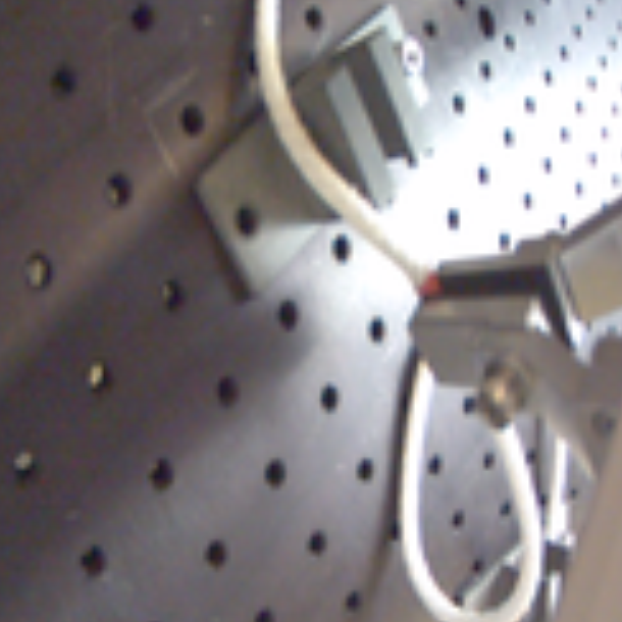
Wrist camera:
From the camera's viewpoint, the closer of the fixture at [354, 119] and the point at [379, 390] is the fixture at [354, 119].
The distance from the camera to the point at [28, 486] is 4.4 in.
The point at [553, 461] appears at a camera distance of 9.2 in.
